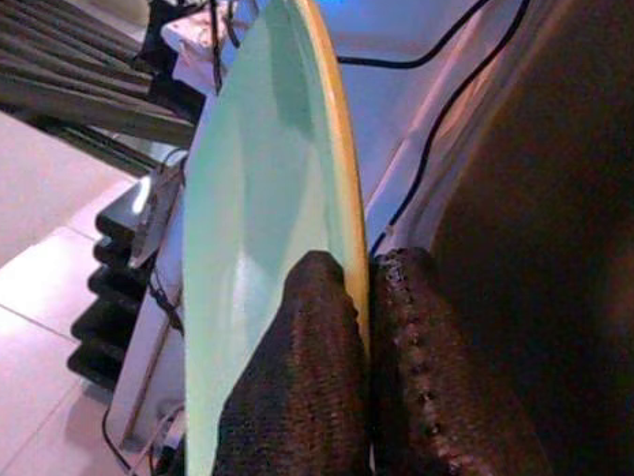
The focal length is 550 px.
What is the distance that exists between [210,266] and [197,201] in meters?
0.034

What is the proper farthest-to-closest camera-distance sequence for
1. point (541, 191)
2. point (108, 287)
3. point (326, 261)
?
point (108, 287) > point (541, 191) > point (326, 261)

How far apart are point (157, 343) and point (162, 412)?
0.158 m

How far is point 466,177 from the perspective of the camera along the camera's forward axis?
0.440 metres

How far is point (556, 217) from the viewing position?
427 mm

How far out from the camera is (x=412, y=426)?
62mm

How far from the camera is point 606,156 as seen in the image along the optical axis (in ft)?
1.342

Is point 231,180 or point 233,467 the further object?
point 231,180

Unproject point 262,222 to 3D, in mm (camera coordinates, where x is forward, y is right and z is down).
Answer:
(195, -19, -5)

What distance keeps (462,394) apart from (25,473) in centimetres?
100.2

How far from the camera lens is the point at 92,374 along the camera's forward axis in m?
0.916

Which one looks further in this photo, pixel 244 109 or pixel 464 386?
pixel 244 109

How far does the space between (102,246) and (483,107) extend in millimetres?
580

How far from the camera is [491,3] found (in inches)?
17.99

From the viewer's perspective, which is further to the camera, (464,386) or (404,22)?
(404,22)

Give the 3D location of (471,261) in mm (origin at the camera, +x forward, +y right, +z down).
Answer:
(420, 118, 18)

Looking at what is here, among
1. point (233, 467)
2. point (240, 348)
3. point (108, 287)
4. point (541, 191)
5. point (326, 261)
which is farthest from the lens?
point (108, 287)

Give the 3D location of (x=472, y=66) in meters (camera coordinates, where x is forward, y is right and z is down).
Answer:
(0.488, 0.140, -0.155)

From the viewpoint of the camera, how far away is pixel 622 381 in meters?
0.370

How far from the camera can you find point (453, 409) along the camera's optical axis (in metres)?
0.061

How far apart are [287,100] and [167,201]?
473 millimetres

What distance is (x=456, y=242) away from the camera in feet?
1.408

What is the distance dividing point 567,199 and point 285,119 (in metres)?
0.319
